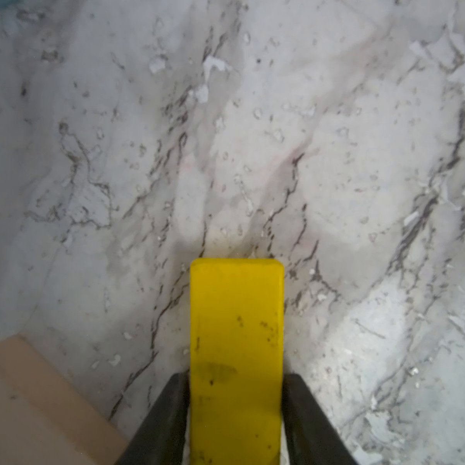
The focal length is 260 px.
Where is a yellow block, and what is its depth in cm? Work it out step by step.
Pixel: (235, 288)
Edges: (190, 361), (282, 361)
Span in the image = 282 - 190 = 92 px
Real span ≈ 2.8 cm
Depth = focal length × real span / span in the image = 260 × 2.8 / 92 = 7.9 cm
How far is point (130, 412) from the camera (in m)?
0.101
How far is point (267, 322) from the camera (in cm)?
7.8
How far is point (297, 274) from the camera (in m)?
0.098
